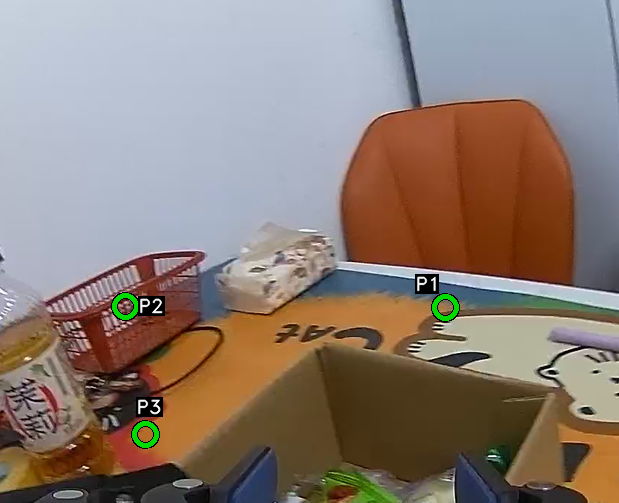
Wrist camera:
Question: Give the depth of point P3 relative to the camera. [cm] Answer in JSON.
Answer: {"estimate_cm": 47.5}

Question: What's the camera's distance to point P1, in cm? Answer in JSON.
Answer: {"estimate_cm": 58.2}

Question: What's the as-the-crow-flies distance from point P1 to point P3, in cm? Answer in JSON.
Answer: {"estimate_cm": 33.7}

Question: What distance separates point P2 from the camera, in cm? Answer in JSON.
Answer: {"estimate_cm": 60.1}

